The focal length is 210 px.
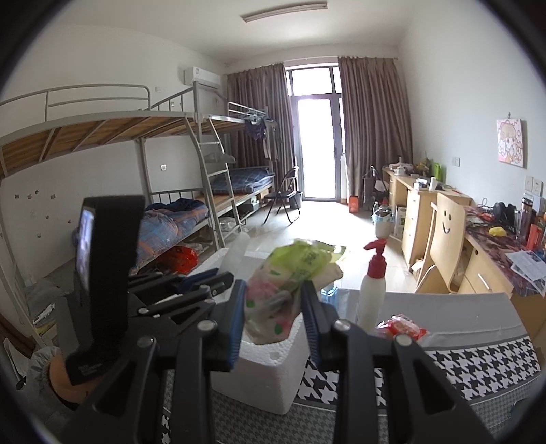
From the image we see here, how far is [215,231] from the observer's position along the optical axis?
6.939ft

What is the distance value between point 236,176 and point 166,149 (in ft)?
4.348

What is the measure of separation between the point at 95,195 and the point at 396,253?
323.6 centimetres

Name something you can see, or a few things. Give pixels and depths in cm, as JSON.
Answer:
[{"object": "red packet", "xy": [403, 328], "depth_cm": 29.2}]

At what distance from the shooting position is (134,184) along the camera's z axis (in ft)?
6.747

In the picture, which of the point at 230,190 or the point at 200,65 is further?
the point at 200,65

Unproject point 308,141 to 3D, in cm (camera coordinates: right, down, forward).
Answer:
(63.4, -165.3, 351.4)

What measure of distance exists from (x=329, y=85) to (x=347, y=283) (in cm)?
336.5

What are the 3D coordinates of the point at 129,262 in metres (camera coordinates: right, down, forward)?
(-0.072, 0.015, 0.086)

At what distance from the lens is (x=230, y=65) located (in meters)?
3.160

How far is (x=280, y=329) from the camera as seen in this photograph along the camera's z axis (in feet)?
0.357

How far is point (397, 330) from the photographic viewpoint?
29.5 cm

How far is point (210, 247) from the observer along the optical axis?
7.774 ft

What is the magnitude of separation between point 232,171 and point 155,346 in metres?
3.845

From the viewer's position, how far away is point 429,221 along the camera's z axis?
1357 millimetres

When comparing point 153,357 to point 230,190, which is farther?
point 230,190

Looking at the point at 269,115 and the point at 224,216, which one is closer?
the point at 224,216

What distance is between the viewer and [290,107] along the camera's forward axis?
320.7 centimetres
